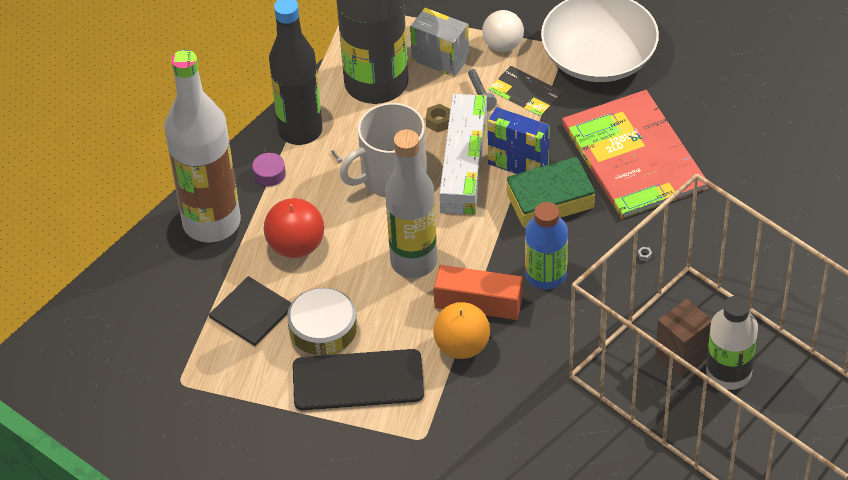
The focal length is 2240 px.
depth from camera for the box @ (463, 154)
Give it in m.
around 2.91 m
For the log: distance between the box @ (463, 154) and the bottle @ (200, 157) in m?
around 0.36 m
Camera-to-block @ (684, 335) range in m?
around 2.68 m
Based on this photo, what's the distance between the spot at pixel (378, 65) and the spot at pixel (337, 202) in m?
around 0.20 m
